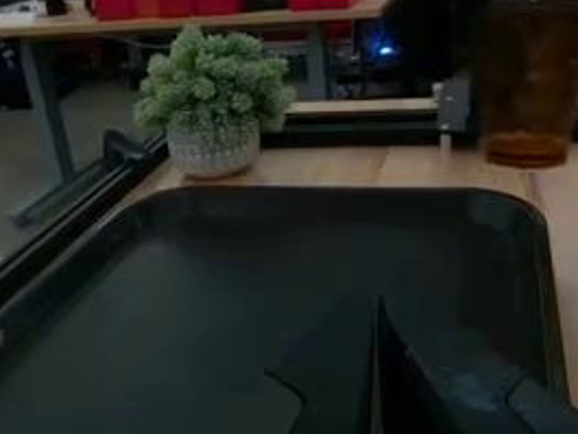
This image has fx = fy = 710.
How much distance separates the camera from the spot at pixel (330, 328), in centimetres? 8.9 cm
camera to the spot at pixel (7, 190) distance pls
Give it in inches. 127.0 in
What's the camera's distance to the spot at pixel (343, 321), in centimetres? 9.2 cm
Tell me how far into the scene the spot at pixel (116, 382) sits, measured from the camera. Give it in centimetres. 42.8 cm
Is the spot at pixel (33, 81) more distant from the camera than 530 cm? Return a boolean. false
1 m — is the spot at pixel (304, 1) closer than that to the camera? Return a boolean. false
